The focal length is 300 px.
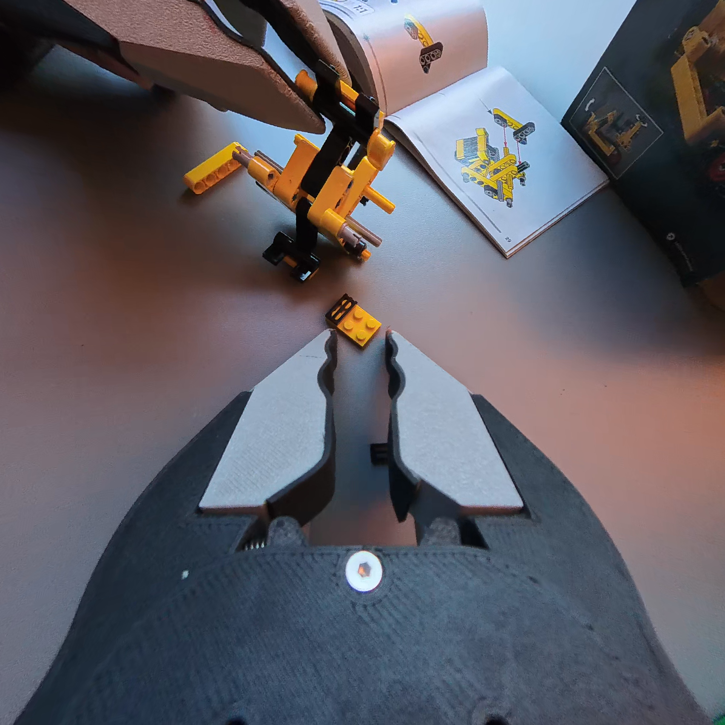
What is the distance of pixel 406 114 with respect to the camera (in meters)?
0.194

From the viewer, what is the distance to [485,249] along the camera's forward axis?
179mm

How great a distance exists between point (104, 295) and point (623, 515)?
27.1 centimetres

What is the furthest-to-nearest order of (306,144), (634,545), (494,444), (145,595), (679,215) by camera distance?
(679,215) > (634,545) > (306,144) > (494,444) > (145,595)

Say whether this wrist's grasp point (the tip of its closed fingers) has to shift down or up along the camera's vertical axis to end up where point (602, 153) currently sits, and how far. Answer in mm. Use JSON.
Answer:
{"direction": "up", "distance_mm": 121}

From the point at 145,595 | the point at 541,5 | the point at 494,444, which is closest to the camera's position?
the point at 145,595

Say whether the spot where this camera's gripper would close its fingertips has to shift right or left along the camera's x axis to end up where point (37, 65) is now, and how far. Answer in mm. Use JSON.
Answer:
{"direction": "left", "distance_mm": 191}

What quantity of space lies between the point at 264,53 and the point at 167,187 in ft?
0.340

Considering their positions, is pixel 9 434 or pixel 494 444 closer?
pixel 494 444

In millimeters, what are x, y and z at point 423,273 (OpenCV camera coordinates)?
(34, -50, 170)

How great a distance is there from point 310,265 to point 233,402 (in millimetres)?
90

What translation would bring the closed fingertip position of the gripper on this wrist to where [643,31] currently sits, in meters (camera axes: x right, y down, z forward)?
(0.142, -0.153, 0.001)

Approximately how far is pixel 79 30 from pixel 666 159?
26.4cm

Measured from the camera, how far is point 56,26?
8.9 cm

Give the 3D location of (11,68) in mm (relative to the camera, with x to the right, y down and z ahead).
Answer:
(-204, -171, 176)

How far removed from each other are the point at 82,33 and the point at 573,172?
0.247 m

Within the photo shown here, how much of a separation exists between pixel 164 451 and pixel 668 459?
0.244m

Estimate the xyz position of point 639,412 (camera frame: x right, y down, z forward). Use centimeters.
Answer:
(14.7, 2.7, 16.1)

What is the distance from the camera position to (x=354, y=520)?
0.438 ft

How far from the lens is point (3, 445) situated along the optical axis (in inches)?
4.99

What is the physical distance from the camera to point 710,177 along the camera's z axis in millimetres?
155

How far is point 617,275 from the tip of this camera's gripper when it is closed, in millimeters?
161

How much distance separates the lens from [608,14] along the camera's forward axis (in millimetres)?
253

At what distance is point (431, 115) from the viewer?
0.642ft

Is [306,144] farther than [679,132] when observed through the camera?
No

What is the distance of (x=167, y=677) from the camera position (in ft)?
0.129

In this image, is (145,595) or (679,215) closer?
(145,595)
